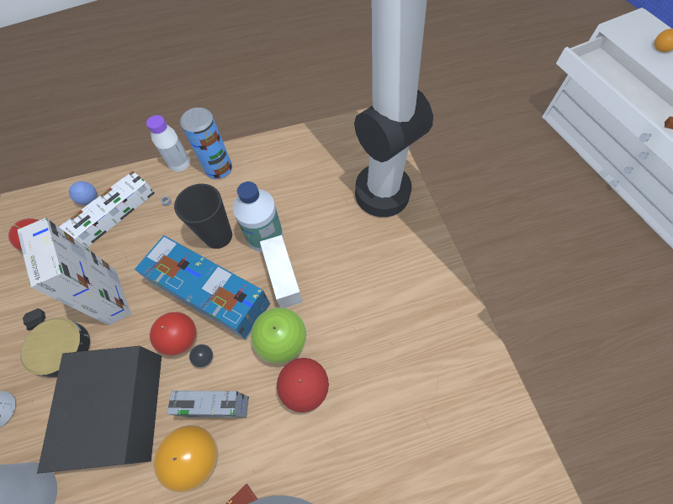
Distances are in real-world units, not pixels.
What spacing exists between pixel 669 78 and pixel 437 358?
1.335m

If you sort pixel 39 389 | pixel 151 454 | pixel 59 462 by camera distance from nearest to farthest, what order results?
pixel 59 462, pixel 151 454, pixel 39 389

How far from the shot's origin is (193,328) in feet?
1.908

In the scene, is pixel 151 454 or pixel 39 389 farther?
pixel 39 389

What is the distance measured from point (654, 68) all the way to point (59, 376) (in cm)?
176.9

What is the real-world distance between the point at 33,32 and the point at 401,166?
98.08 inches

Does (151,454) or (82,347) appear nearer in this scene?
(151,454)

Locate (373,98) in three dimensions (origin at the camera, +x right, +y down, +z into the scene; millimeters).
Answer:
(50, -203, 514)

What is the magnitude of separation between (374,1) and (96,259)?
0.532m

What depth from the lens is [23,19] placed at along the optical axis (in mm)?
2111

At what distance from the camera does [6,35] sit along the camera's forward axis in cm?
206.6

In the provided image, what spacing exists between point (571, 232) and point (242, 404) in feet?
4.737

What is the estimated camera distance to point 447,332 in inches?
23.91

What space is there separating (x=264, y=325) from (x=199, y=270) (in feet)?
0.451

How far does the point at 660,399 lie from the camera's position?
1230 mm

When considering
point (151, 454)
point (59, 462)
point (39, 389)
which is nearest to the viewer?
point (59, 462)

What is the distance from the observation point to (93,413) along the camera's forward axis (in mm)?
494

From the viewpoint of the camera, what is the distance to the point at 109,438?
48.2cm

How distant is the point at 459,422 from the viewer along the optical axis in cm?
55.0

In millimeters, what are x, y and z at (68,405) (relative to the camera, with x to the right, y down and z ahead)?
(-345, 198, 499)

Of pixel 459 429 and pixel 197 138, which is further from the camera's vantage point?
pixel 197 138

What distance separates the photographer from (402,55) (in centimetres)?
43.8

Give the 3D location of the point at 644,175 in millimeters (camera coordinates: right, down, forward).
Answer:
(1135, -283, 1426)
